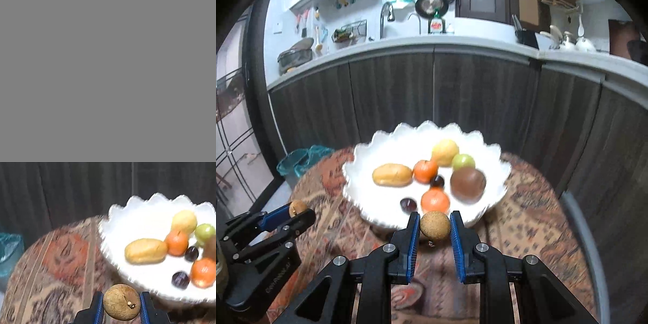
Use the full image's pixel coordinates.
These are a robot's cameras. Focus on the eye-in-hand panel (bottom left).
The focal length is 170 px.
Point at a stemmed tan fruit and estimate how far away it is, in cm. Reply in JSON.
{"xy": [121, 305], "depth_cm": 10.7}
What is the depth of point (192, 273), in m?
0.25
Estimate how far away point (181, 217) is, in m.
0.33
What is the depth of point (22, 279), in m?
0.27
